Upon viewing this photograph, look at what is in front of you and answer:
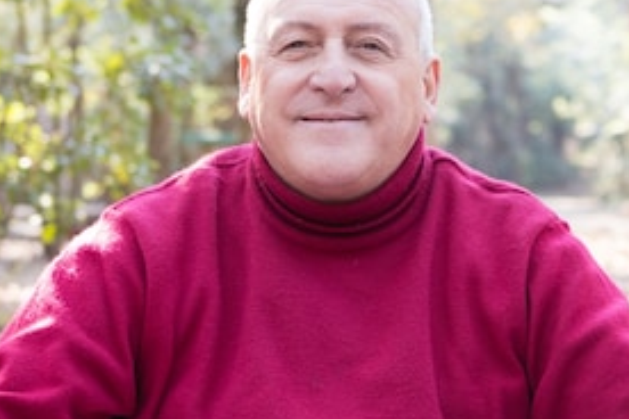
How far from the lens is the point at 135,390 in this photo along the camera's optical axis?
8.72 feet

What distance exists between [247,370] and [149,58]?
19.1 feet

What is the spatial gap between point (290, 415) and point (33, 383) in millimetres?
391

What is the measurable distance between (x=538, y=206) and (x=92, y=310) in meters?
0.75

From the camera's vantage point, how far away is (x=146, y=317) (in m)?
2.64

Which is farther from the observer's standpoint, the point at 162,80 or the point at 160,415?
the point at 162,80

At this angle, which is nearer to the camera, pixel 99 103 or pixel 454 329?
pixel 454 329

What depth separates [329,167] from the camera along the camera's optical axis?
103 inches

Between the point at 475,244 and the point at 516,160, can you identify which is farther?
the point at 516,160

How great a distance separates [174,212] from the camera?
2738 millimetres

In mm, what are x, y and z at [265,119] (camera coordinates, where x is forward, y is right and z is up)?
(2697, -78, 144)

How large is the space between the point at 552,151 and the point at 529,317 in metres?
51.1

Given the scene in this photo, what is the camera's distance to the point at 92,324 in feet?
8.50

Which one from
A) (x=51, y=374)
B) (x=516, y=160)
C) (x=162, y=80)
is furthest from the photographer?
(x=516, y=160)

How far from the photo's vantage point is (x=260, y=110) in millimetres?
2715

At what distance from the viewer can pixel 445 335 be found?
2.66 m

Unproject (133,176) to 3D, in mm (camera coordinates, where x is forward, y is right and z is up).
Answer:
(8154, -872, 159)

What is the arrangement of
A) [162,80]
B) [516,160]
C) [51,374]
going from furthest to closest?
[516,160] > [162,80] > [51,374]

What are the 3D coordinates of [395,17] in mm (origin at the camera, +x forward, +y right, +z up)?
(2713, 130, 310)

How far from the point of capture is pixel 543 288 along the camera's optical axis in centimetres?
264

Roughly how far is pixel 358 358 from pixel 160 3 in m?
6.71

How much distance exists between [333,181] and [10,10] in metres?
17.2

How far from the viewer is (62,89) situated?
7.63 meters
